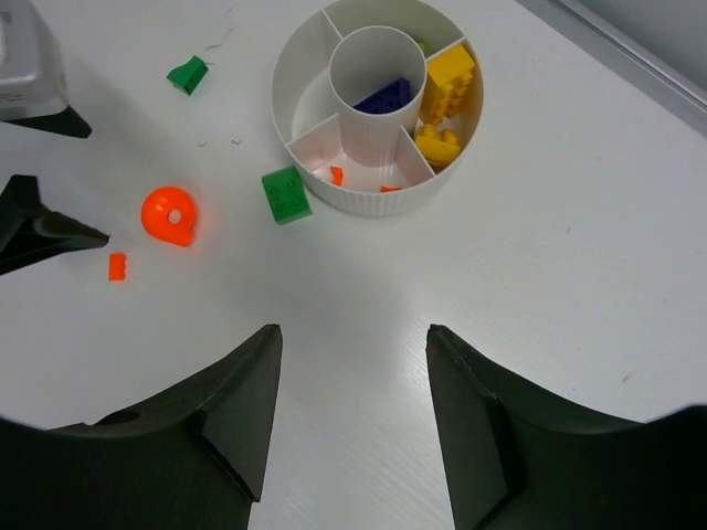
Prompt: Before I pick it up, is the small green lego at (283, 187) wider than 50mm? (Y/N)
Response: N

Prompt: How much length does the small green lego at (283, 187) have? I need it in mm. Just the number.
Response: 44

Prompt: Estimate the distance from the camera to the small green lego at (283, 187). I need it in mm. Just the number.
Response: 369

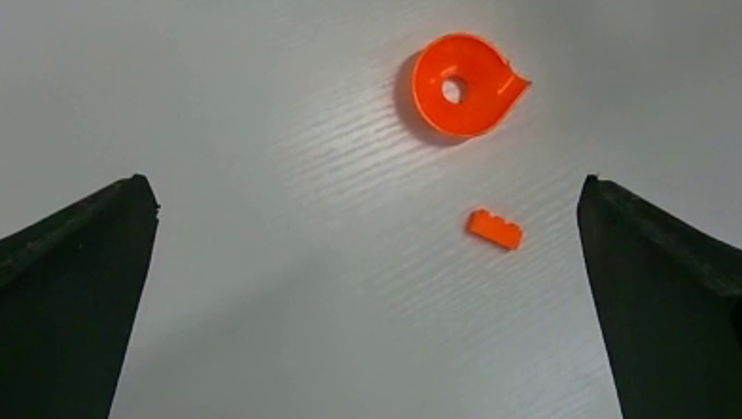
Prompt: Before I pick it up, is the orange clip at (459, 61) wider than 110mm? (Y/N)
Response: N

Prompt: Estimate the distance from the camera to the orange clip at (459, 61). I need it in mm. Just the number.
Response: 341

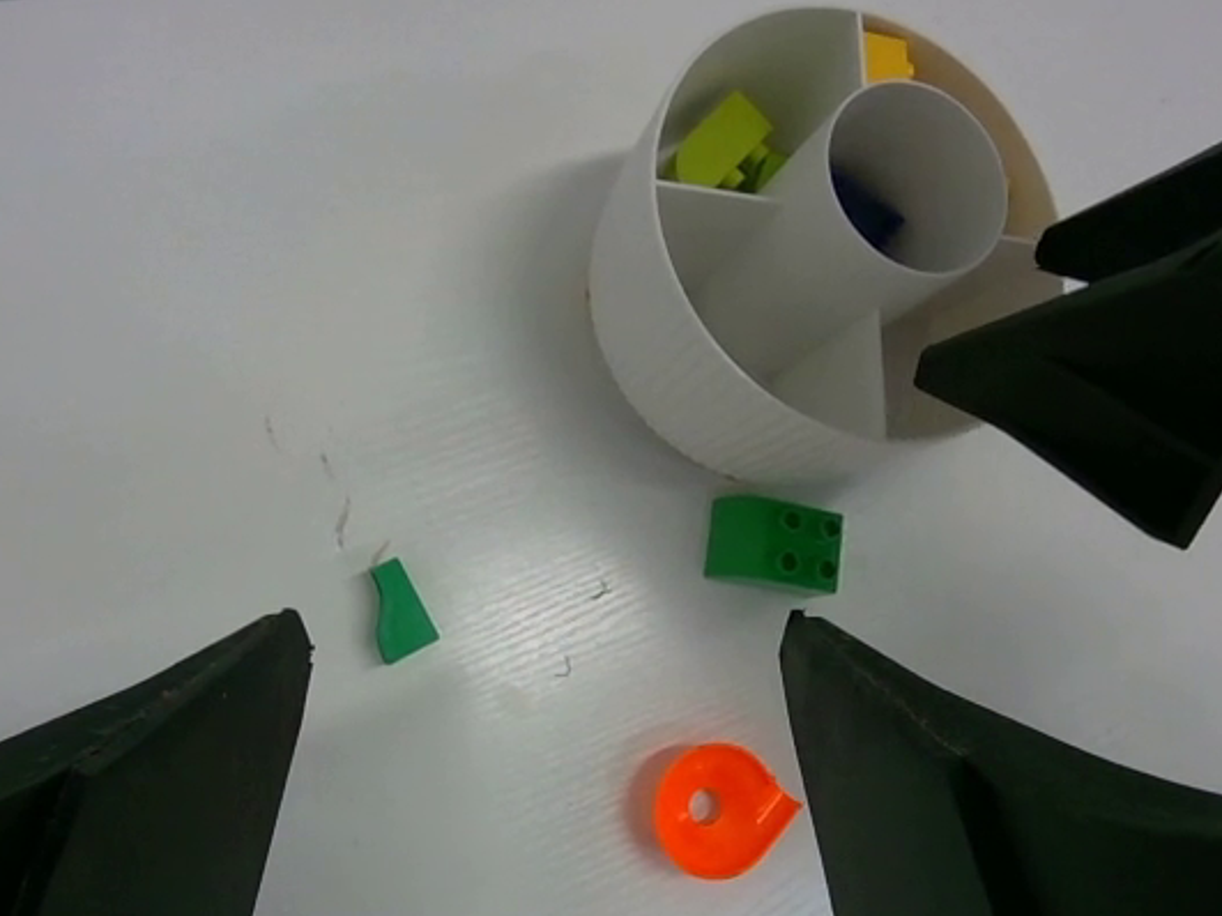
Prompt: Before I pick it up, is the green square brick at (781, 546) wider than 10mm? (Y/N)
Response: Y

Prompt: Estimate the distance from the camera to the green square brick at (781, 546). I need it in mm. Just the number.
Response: 341

